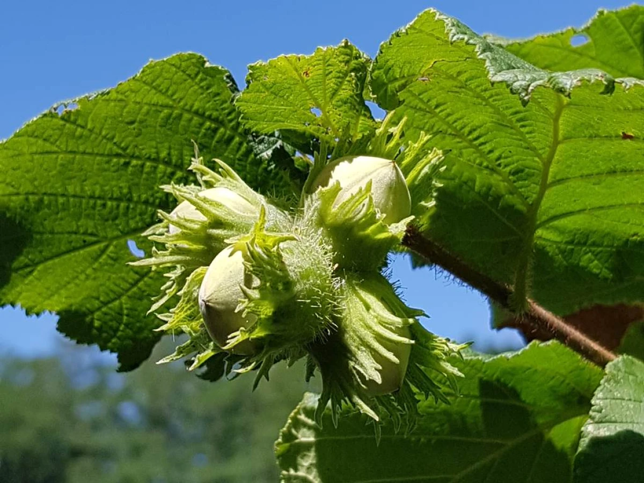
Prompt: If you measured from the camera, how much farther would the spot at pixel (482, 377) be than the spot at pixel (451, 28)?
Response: The depth gap between the spot at pixel (451, 28) and the farther spot at pixel (482, 377) is 4.3 cm.

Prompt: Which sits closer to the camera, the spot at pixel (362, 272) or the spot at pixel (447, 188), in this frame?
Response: Looking at the spot at pixel (362, 272) and the spot at pixel (447, 188), the camera sits closer to the spot at pixel (362, 272).

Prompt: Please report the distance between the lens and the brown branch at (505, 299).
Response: Along the camera's viewing axis, the brown branch at (505, 299) is 20.7 cm out.

